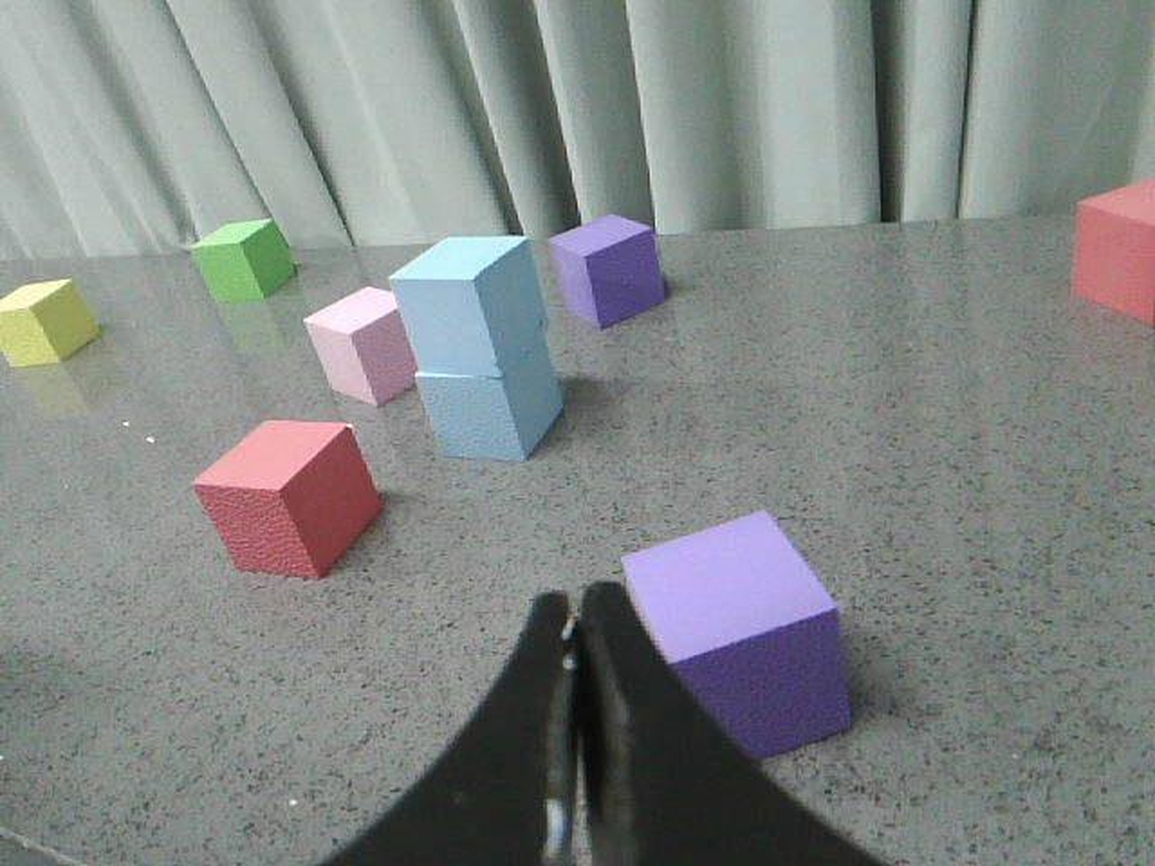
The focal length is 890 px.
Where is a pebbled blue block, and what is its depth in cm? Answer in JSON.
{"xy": [471, 305], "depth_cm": 48.0}
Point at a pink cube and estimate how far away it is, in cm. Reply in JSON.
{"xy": [358, 338], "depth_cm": 61.0}
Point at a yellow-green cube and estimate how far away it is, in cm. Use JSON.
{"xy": [46, 316], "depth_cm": 84.4}
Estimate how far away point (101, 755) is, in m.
0.401
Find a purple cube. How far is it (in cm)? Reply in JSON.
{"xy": [731, 603], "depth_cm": 31.2}
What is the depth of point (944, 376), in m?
0.515
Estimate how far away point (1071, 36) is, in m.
0.619
